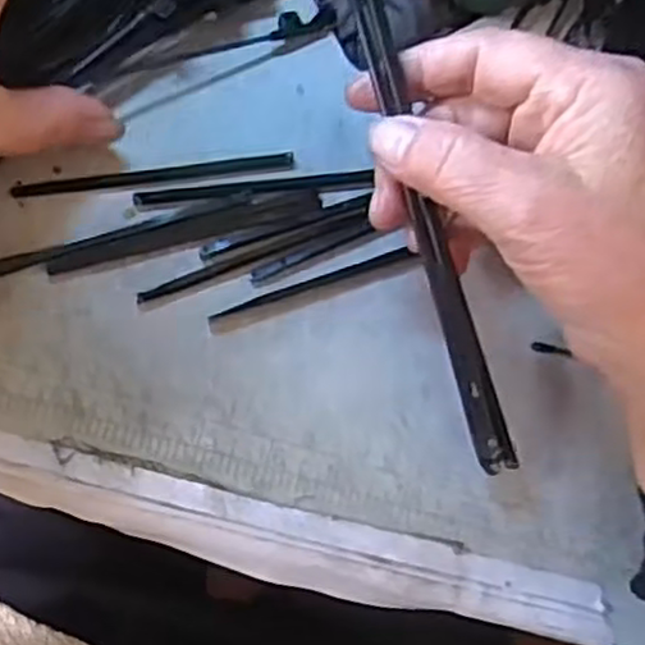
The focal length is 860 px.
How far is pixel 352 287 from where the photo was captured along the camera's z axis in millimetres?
322

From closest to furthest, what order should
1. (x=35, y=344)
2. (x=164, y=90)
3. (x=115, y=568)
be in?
(x=35, y=344)
(x=164, y=90)
(x=115, y=568)

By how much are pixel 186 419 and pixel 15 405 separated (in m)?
0.059

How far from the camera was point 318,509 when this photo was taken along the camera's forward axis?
0.975 feet

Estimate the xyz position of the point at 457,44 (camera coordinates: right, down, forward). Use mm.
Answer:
(37, -81, 288)

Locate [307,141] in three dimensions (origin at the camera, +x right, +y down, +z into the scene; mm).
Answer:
(-8, -63, 327)

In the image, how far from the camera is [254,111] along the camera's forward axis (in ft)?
1.069

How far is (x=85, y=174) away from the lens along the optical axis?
30.4 cm

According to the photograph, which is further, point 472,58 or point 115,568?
point 115,568

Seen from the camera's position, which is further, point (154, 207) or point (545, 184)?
point (154, 207)

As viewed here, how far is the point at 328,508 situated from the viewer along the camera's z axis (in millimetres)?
300

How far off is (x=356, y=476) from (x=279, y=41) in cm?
15.8

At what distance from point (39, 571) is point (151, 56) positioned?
251 mm

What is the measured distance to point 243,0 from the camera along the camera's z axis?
1.083ft

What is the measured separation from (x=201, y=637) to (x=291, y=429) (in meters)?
0.178

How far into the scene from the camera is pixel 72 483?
27.4 cm

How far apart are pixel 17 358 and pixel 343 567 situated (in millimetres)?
135

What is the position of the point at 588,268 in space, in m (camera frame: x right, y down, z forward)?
(0.069, -0.012, 0.256)

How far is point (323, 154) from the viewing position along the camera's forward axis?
1.074 ft

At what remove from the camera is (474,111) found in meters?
0.298

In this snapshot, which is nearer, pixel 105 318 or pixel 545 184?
pixel 545 184

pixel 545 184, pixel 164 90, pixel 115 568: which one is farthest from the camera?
pixel 115 568

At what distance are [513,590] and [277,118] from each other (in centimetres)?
18.8
